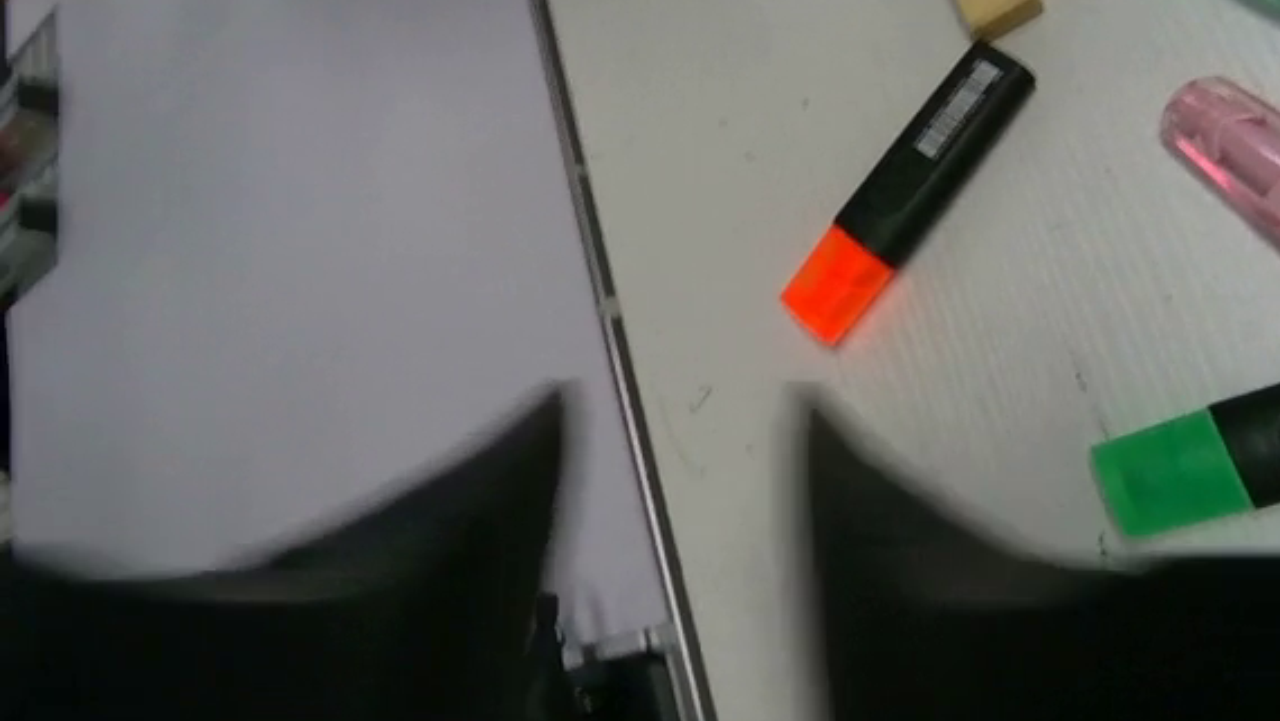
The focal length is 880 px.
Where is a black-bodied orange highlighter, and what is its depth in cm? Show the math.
Pixel: (881, 225)
Edge pixels: (803, 325), (1011, 60)
Size in pixels = sqrt((1011 - 803)**2 + (325 - 60)**2) = 337 px
Actual size ~ 10.4 cm
Distance from the camera = focal length * actual size / size in pixels = 880 * 10.4 / 337 = 27.2 cm
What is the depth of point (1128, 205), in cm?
25.1
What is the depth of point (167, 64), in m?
0.618
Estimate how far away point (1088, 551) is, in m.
0.247
